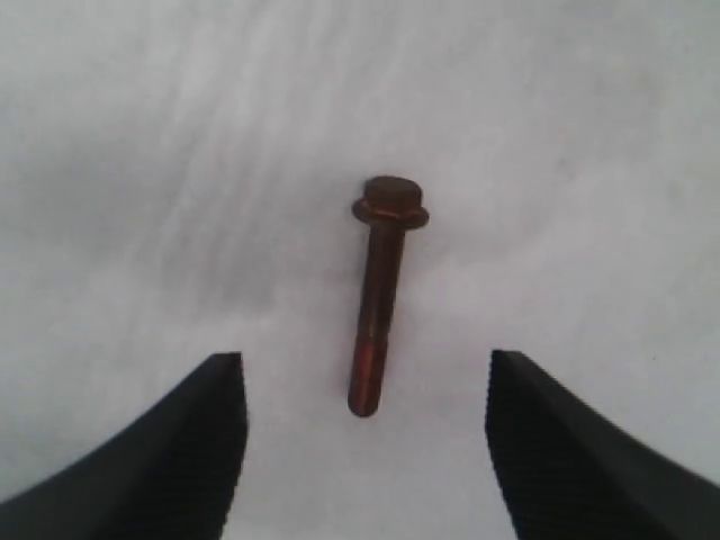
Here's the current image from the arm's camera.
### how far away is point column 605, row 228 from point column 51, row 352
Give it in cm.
16.1

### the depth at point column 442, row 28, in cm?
14.0

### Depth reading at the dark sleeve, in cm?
Not in frame

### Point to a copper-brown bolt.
column 381, row 294

